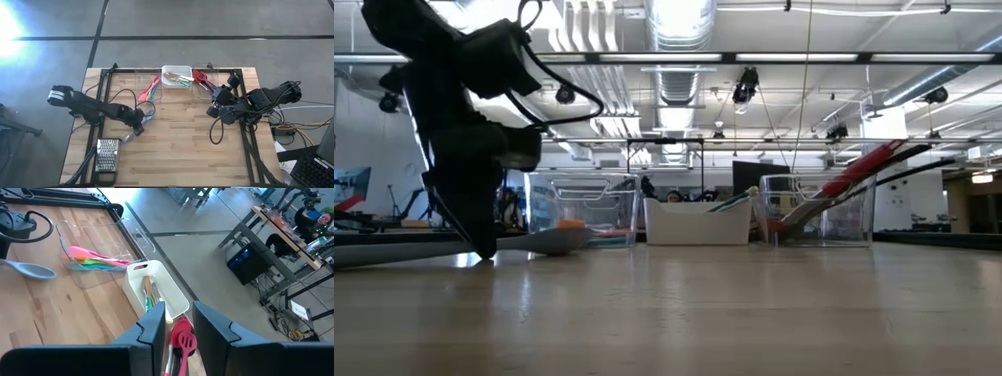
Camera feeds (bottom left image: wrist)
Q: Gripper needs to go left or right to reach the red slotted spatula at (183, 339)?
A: Right
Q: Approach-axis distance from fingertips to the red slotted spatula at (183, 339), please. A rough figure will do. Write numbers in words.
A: Twenty-nine centimetres
